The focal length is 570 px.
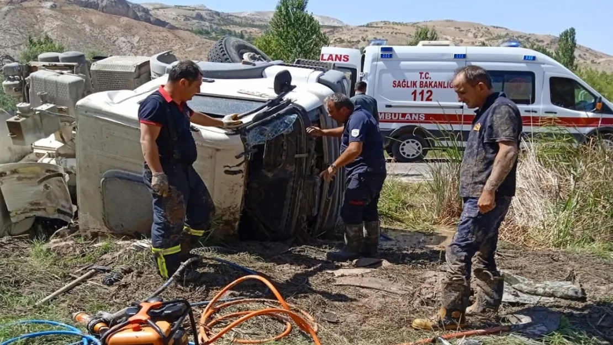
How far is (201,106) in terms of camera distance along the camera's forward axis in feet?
16.0

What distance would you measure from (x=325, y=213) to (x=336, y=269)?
0.93 metres

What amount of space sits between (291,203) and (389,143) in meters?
6.72

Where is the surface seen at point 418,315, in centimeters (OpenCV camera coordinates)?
(76, 97, 386)

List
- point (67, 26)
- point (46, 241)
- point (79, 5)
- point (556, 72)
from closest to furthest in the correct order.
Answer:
point (46, 241), point (556, 72), point (67, 26), point (79, 5)

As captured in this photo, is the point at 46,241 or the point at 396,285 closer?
the point at 396,285

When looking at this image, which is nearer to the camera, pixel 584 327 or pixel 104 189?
pixel 584 327

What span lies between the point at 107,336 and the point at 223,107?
2.61 m

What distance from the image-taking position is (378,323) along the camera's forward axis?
12.2 ft

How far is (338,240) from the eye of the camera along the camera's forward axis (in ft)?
18.5

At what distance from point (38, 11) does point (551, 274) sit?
54409 mm

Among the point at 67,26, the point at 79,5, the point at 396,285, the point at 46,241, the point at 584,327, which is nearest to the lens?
the point at 584,327

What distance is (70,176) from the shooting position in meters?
5.84

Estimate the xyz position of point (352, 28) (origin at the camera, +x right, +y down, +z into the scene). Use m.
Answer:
(6.32, -20.00, 78.88)

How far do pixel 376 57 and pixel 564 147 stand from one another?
5.44 metres

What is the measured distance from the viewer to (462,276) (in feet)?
11.6

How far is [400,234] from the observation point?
631 cm

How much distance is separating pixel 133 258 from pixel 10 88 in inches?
142

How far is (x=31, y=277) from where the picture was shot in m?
4.21

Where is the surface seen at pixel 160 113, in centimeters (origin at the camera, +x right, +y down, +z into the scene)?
(-99, -40, 386)

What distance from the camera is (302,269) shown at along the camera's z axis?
15.1 feet

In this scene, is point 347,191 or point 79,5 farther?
point 79,5

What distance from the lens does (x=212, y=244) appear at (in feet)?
16.0
